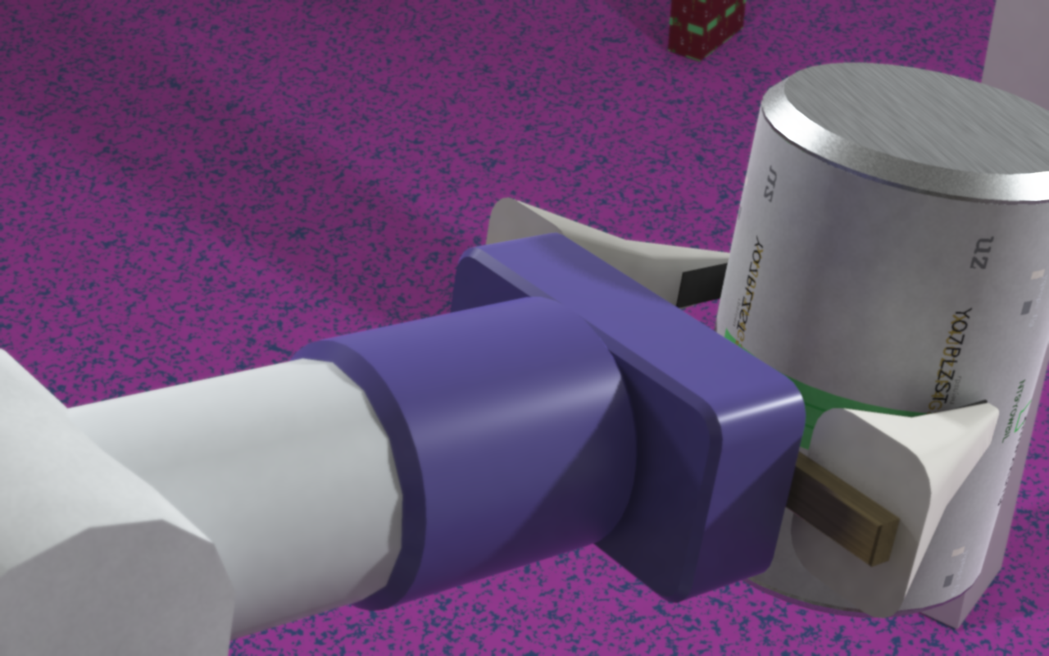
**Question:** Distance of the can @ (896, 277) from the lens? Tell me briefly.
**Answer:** Roughly 0.41 m from the viewpoint.

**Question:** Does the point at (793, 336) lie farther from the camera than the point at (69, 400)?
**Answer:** No.

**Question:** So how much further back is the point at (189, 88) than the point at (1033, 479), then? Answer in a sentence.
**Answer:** Depth difference is 0.61 m.

